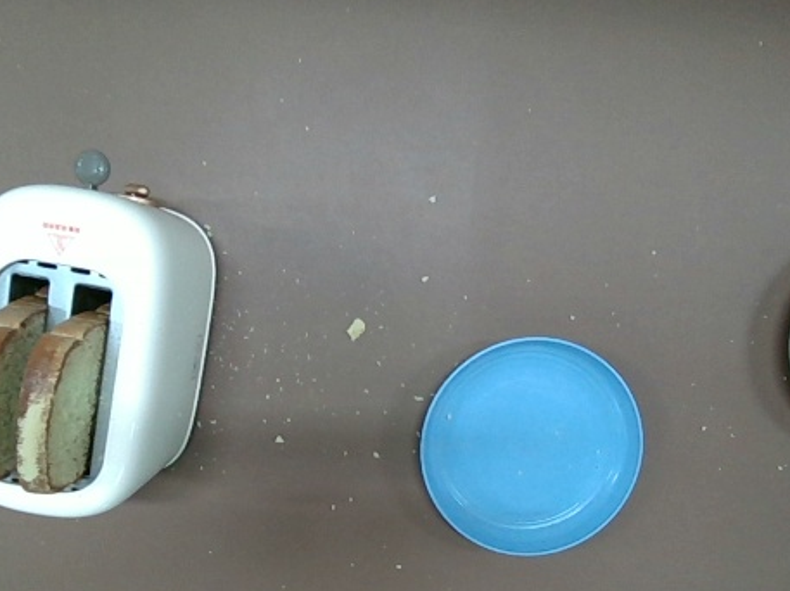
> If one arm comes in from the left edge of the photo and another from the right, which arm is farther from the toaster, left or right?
right
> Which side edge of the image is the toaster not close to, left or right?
right
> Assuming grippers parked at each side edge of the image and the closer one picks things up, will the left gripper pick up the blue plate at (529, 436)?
no
